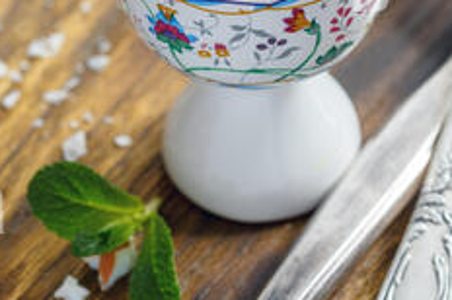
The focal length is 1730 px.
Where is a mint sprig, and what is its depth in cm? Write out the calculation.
Pixel: (110, 228)
Opposite edges: (41, 168), (178, 291)
Size in pixels = √((178 - 41)² + (291 - 168)²) = 184 px
Actual size ≈ 3.2 cm
Distance from the camera = focal length · actual size / size in pixels = 1730 · 3.2 / 184 = 30.1 cm
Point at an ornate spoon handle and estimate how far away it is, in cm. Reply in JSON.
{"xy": [435, 234], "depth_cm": 30.4}
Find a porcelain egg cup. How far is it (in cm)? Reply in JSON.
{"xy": [256, 69], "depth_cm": 28.6}
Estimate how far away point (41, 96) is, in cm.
33.9
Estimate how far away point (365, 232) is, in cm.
30.6
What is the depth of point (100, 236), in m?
0.30
